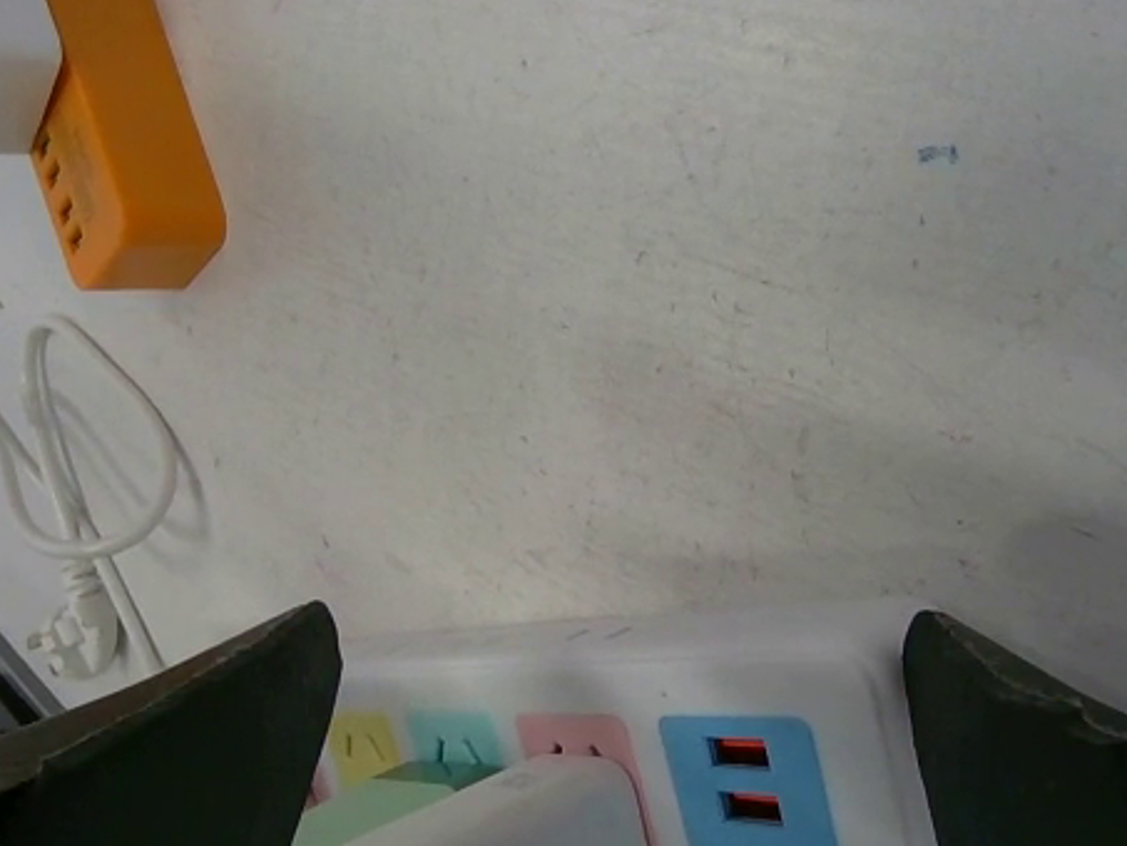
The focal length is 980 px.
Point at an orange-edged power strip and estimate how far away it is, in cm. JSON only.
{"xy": [120, 158], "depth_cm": 27.7}
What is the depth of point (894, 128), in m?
0.16
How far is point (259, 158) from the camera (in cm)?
27.9
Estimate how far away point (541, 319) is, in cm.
21.9
